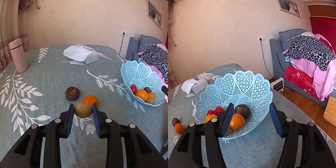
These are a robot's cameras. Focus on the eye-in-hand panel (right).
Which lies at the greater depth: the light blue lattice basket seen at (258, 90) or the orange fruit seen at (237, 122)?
light blue lattice basket

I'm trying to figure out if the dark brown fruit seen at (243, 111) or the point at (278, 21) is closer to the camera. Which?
dark brown fruit seen at (243, 111)

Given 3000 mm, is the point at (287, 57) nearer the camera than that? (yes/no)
yes

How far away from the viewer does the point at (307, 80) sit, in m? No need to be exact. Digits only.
0.95

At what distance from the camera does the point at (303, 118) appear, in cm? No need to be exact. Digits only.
15

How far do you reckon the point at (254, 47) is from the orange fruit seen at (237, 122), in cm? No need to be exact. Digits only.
129

